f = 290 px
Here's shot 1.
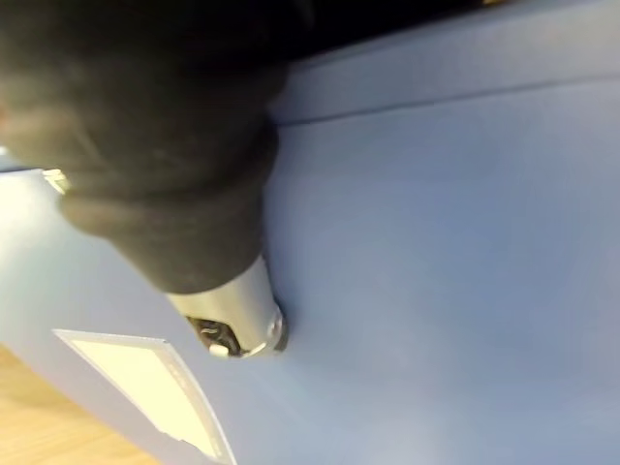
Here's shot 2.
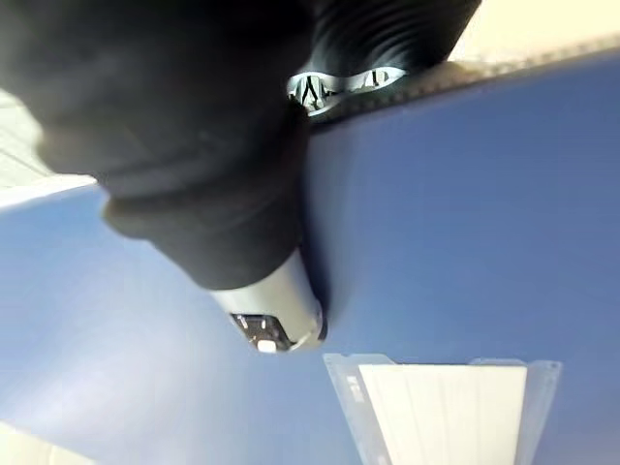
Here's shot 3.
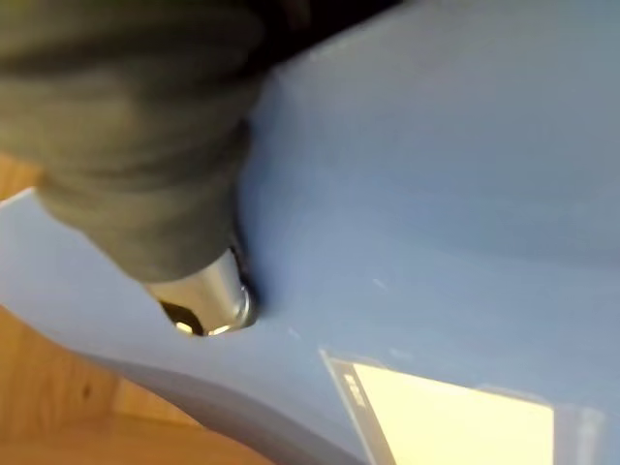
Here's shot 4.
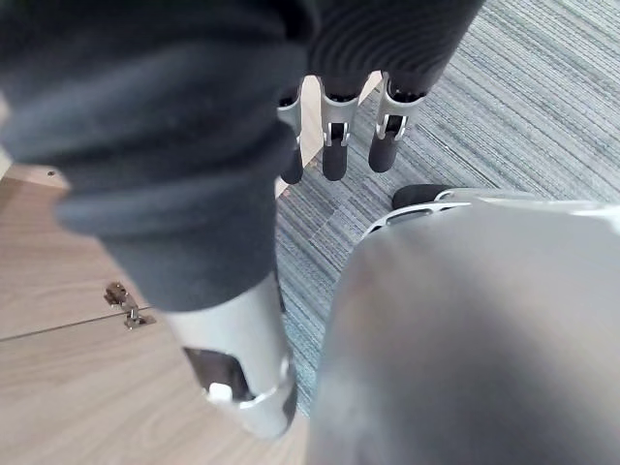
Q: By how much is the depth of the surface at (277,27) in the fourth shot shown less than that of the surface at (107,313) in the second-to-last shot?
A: 10.3cm
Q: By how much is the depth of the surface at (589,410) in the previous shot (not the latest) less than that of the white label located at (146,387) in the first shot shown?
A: 8.9cm
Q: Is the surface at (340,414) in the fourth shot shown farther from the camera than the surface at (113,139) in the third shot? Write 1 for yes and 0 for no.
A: 1
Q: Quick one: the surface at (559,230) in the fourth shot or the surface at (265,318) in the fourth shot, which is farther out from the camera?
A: the surface at (559,230) in the fourth shot
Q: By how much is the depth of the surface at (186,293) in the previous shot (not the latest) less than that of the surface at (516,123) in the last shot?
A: 43.1cm
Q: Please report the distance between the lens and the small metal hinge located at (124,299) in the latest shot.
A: approximately 55.1cm
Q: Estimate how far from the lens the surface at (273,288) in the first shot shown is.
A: approximately 9.5cm
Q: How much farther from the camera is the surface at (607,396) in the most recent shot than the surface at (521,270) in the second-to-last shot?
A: 2.5cm
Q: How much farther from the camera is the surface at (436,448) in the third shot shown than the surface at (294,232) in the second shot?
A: 4.0cm
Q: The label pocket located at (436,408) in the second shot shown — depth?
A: approximately 11.9cm
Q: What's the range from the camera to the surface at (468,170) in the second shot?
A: approximately 6.1cm
